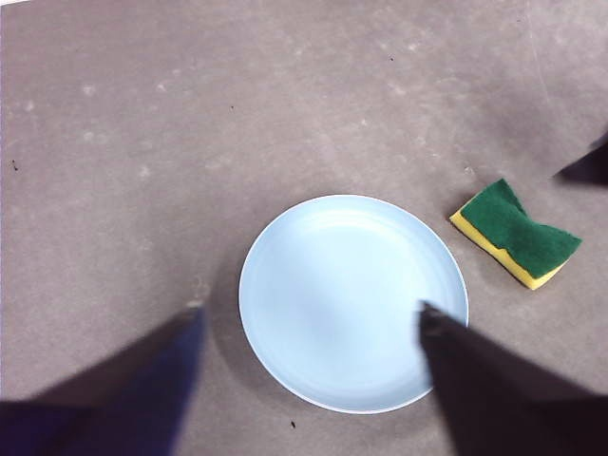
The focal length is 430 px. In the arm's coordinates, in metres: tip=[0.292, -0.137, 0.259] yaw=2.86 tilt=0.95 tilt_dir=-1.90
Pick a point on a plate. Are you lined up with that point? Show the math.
Plate: at (338, 275)
Where the gripper would land if lowered vertically: (293, 440)
Offset right in the image ≈ 0.040 m
Offset up in the image ≈ 0.138 m
Image right, in the arm's axes = (cos(yaw), sin(yaw)) = (cos(2.86), sin(2.86)) = (-0.961, 0.278)
Image up, in the arm's axes = (-sin(yaw), cos(yaw)) = (-0.278, -0.961)
Move = offset right × image right + offset up × image up = 0.040 × (-0.961, 0.278) + 0.138 × (-0.278, -0.961) = (-0.077, -0.121) m
Goal = tip + move = (0.292, -0.137) + (-0.077, -0.121) = (0.215, -0.258) m
Length of the move = √((-0.077)² + (-0.121)²) = 0.143 m
Lined up (within 0.02 m)? 0.143 ≥ 0.02, so no
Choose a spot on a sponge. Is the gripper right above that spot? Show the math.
Sponge: at (533, 251)
Where the gripper would land if lowered vertically: (293, 440)
Offset right in the image ≈ 0.219 m
Offset up in the image ≈ 0.154 m
Image right, in the arm's axes = (cos(yaw), sin(yaw)) = (cos(2.86), sin(2.86)) = (-0.961, 0.278)
Image up, in the arm's axes = (-sin(yaw), cos(yaw)) = (-0.278, -0.961)
Move = offset right × image right + offset up × image up = 0.219 × (-0.961, 0.278) + 0.154 × (-0.278, -0.961) = (-0.253, -0.087) m
Goal = tip + move = (0.292, -0.137) + (-0.253, -0.087) = (0.039, -0.224) m
Length of the move = √((-0.253)² + (-0.087)²) = 0.268 m
Lined up (within 0.02 m)? 0.268 ≥ 0.02, so no
